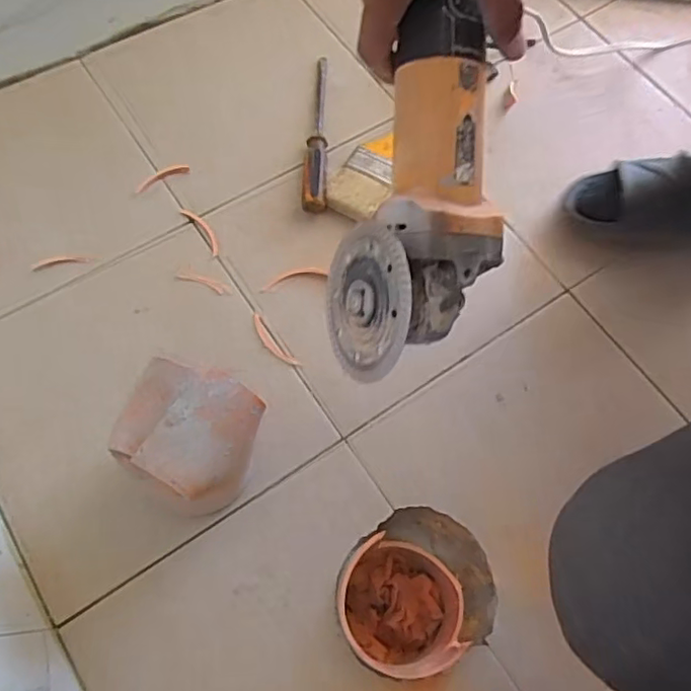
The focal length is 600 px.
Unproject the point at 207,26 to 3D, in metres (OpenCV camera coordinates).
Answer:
(-0.180, -0.413, 0.773)

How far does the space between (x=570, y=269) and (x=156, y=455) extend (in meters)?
0.481

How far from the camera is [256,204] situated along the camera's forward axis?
676 millimetres

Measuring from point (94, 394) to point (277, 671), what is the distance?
30.9 cm

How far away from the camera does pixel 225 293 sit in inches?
24.71

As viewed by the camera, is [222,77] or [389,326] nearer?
[389,326]

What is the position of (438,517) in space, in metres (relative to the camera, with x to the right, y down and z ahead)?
(0.086, 0.162, 0.563)

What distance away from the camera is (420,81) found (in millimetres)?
361

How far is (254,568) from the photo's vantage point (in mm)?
523

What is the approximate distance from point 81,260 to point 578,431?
1.754 ft

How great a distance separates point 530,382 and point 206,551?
1.163 feet

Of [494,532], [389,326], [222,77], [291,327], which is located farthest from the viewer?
[222,77]

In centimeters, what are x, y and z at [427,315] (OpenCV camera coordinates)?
(4.9, -1.8, 36.4)

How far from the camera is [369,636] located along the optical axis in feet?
1.865

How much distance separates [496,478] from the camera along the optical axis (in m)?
0.570

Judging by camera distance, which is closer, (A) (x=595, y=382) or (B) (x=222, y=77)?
(A) (x=595, y=382)

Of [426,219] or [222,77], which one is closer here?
[426,219]

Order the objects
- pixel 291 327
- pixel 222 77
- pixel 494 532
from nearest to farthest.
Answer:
pixel 494 532 < pixel 291 327 < pixel 222 77

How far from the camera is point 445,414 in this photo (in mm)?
594

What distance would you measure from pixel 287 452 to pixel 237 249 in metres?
0.231

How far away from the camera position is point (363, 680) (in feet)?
1.638

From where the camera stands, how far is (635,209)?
2.071 ft

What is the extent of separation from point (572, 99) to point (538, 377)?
1.237 feet
